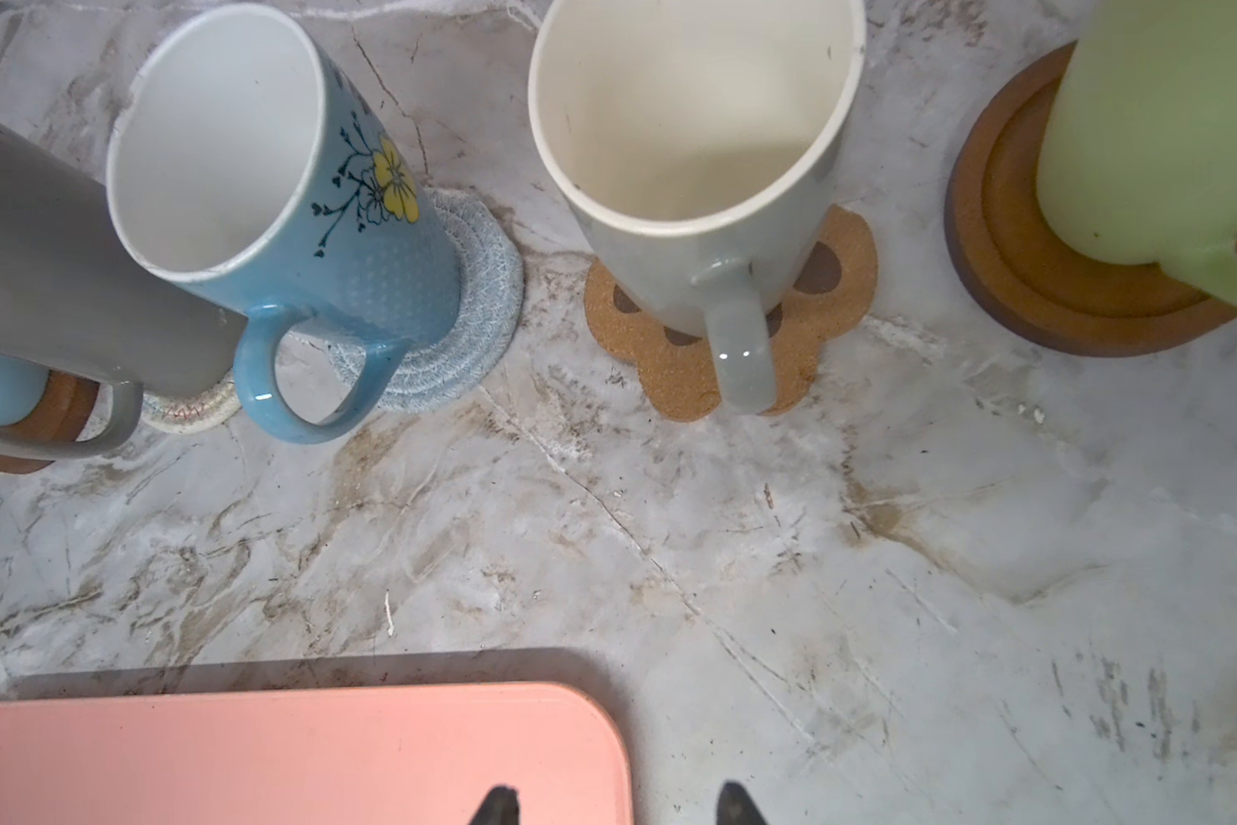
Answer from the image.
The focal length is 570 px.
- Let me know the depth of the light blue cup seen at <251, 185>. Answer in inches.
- 8.1in
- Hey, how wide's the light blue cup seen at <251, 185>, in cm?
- 7.6cm
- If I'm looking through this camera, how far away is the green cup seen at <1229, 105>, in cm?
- 12.5cm
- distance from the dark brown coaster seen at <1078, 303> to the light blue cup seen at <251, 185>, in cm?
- 29.8cm
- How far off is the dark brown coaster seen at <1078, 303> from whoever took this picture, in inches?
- 7.7in
